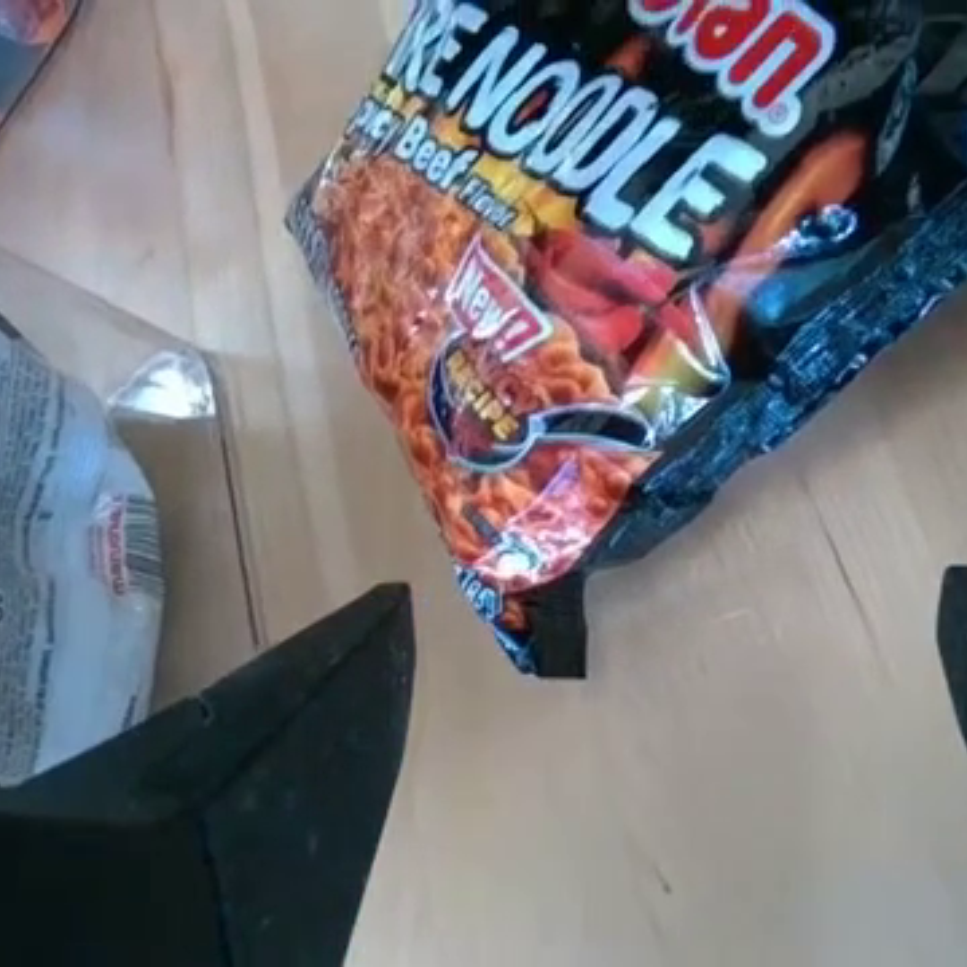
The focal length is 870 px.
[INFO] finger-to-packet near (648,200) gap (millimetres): 59
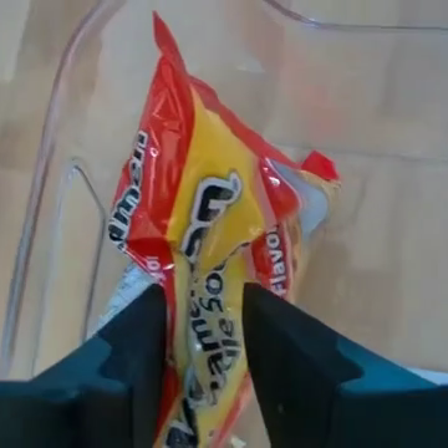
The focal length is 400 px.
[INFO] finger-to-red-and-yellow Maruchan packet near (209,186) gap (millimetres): 31
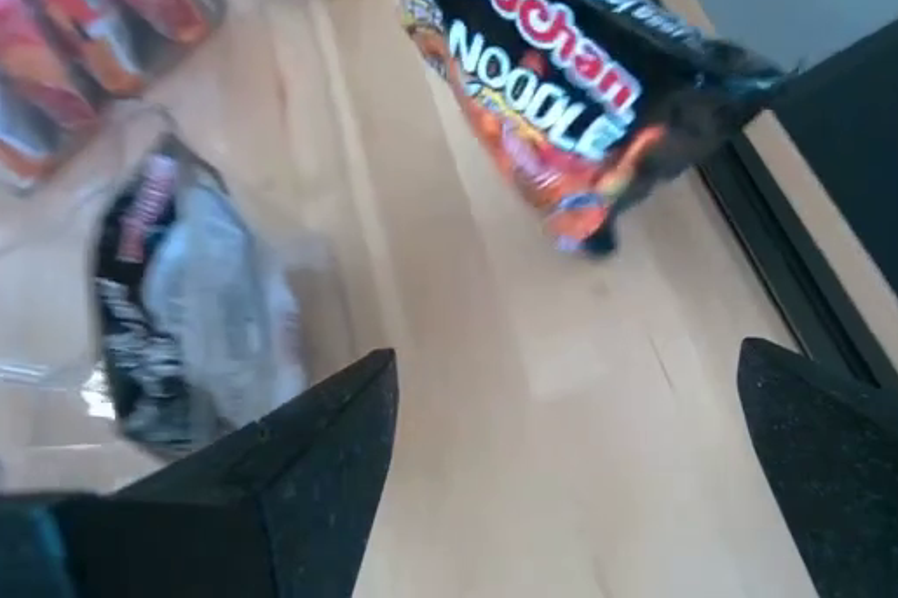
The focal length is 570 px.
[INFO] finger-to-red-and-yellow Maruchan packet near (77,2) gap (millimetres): 435
